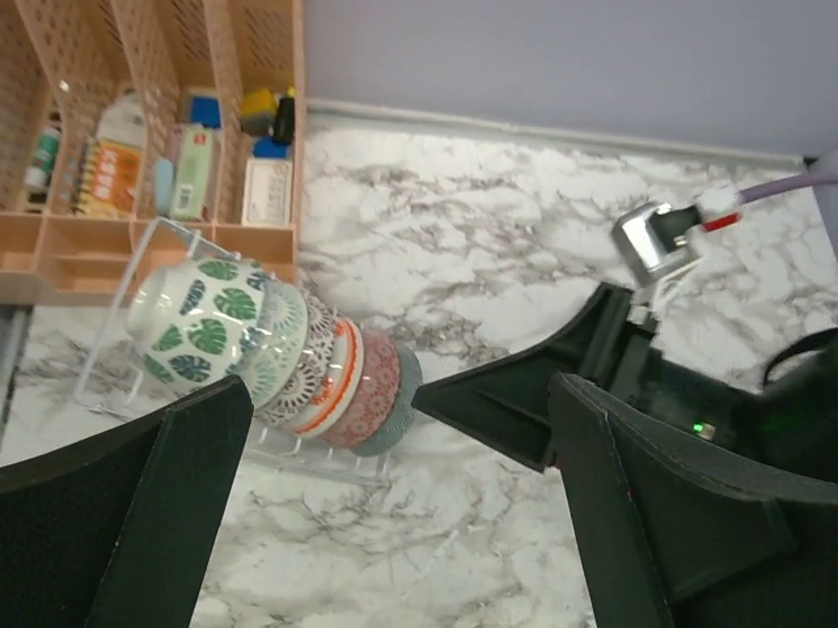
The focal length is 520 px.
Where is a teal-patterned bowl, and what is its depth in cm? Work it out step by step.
Location: (400, 419)
Edges: (373, 455), (416, 358)
Size in pixels = √((416 − 373)² + (455 − 358)²) = 106 px
Actual size ≈ 9.8 cm
Depth = focal length × actual size ÷ size in pixels = 520 × 9.8 ÷ 106 = 48.1 cm
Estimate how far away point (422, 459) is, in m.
0.58
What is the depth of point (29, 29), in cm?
47.9
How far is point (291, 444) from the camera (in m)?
0.56
